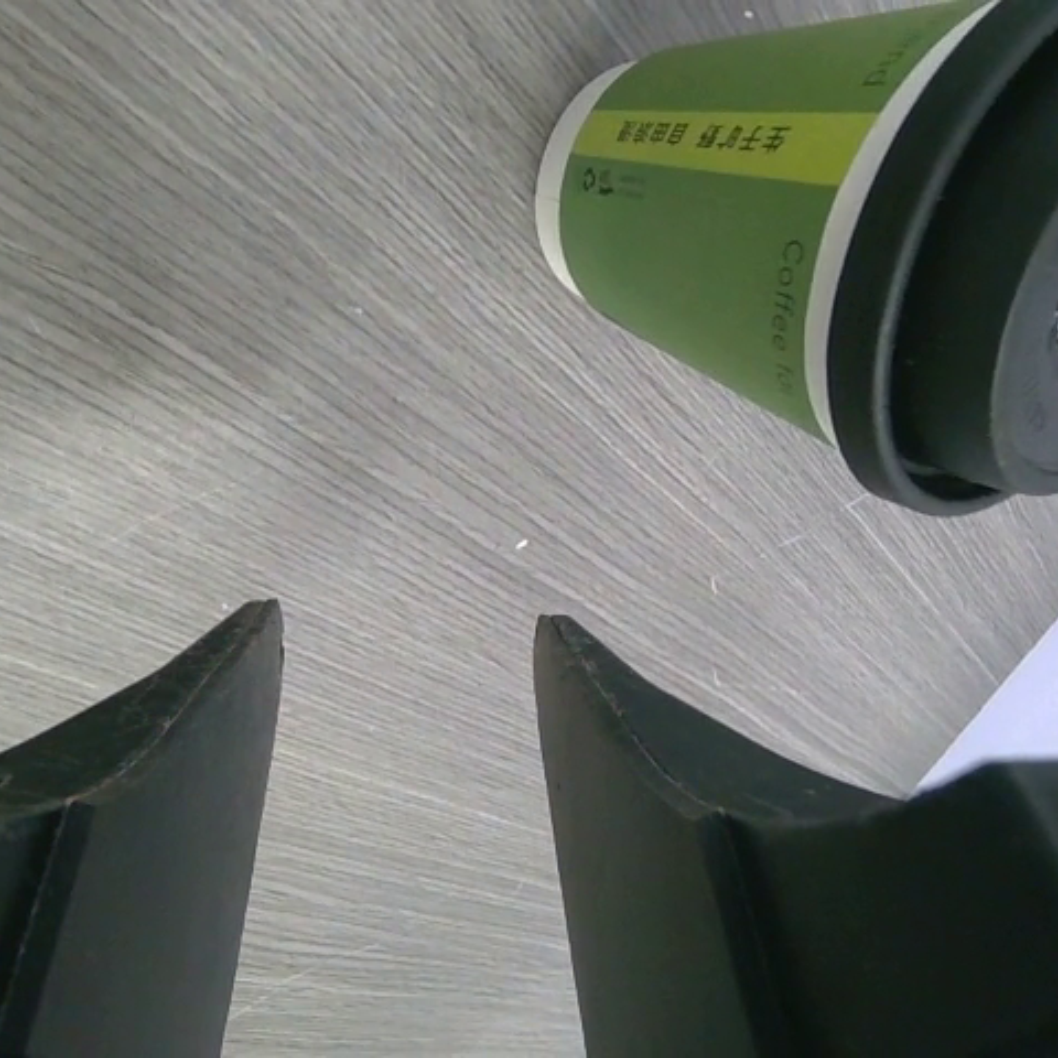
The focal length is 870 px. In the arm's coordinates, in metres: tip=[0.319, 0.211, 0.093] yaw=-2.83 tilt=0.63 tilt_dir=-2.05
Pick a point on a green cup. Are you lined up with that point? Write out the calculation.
Green cup: pixel (854, 219)
Where the gripper would land if lowered straight down: (261, 476)
Gap right in the image ≈ 0.062 m
Gap up in the image ≈ 0.068 m
Image right, in the arm's axes = (cos(yaw), sin(yaw)) = (cos(-2.83), sin(-2.83)) = (-0.952, -0.307)
Image up, in the arm's axes = (-sin(yaw), cos(yaw)) = (0.307, -0.952)
Move = gap right × image right + gap up × image up = 0.062 × (-0.952, -0.307) + 0.068 × (0.307, -0.952) = (-0.038, -0.084) m
Target = tip + move = (0.319, 0.211) + (-0.038, -0.084) = (0.281, 0.127) m
Distance to move = √((-0.038)² + (-0.084)²) = 0.092 m
Lined up (within 0.02 m)? 0.092 ≥ 0.02, so no
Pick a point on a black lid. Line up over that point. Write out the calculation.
Black lid: pixel (977, 314)
Where the gripper would land if lowered straight down: (261, 476)
Gap right in the image ≈ 0.069 m
Gap up in the image ≈ 0.057 m
Image right, in the arm's axes = (cos(yaw), sin(yaw)) = (cos(-2.83), sin(-2.83)) = (-0.952, -0.307)
Image up, in the arm's axes = (-sin(yaw), cos(yaw)) = (0.307, -0.952)
Move = gap right × image right + gap up × image up = 0.069 × (-0.952, -0.307) + 0.057 × (0.307, -0.952) = (-0.048, -0.075) m
Target = tip + move = (0.319, 0.211) + (-0.048, -0.075) = (0.271, 0.136) m
Distance to move = √((-0.048)² + (-0.075)²) = 0.089 m
Lined up already (within 0.02 m)? 0.089 ≥ 0.02, so no
